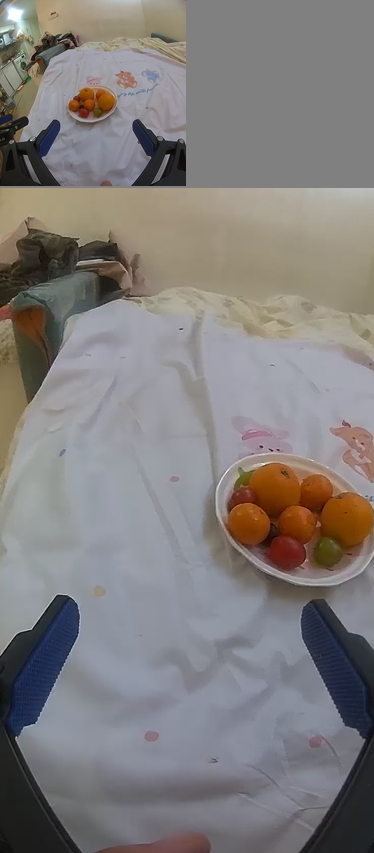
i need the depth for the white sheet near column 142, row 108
Around 28.4 centimeters
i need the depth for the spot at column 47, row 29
Around 126.3 centimeters
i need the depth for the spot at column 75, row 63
Around 68.9 centimeters
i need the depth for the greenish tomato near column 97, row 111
Around 30.4 centimeters
